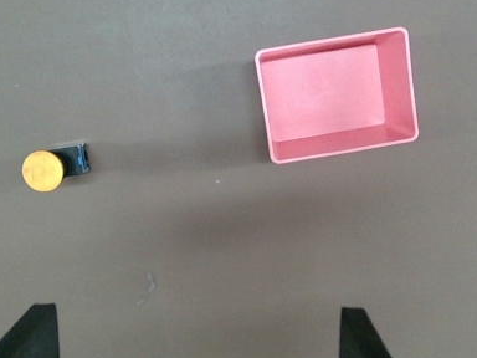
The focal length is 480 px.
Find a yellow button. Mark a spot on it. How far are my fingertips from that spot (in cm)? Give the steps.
Where the fingertips would meet: at (203, 320), depth: about 16.4 cm
Yellow button: at (42, 168), depth: about 43.4 cm
Ahead = object depth - fingertip depth = 43.4 - 16.4 = 27.0 cm
Right of the fingertips: about -16.3 cm
Down from the fingertips: about -3.8 cm
Straight-line distance = sqrt(ahead^2 + right^2 + down^2) = sqrt(27.0^2 + (-16.3)^2 + (-3.8)^2) = 31.8 cm
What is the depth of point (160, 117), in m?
0.516
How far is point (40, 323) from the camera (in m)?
0.136
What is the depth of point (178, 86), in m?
0.511
